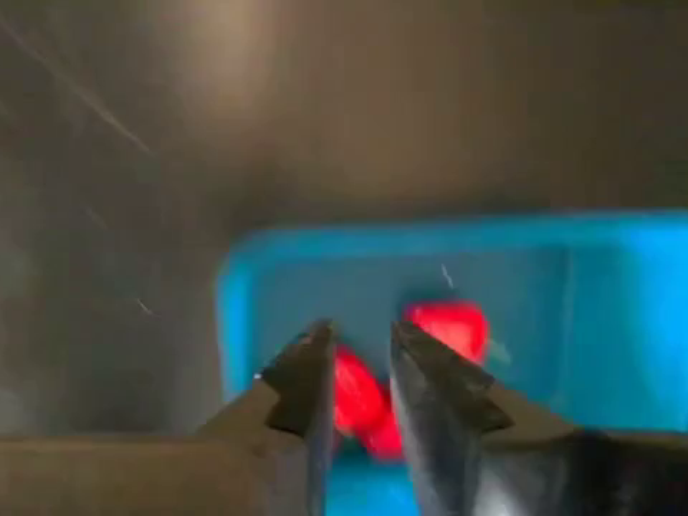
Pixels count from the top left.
how far is the spot at pixel [209, 242] from the spot at pixel [433, 490] in real life
1) 48.1 cm
2) 16.1 cm
3) 27.8 cm
-> 2
The spot at pixel [433, 490]: more than 5 cm from the lens or not?
1) No
2) Yes
-> 2
Which is closer: the spot at pixel [209, 242], the spot at pixel [164, 455]?
1) the spot at pixel [164, 455]
2) the spot at pixel [209, 242]
-> 1
Report the point-to-point distance between the spot at pixel [320, 204] and the spot at pixel [164, 455].
1) 38.1 cm
2) 18.8 cm
-> 2
Give me the depth of the spot at pixel [652, 423].
1) 20.9 cm
2) 9.7 cm
-> 1
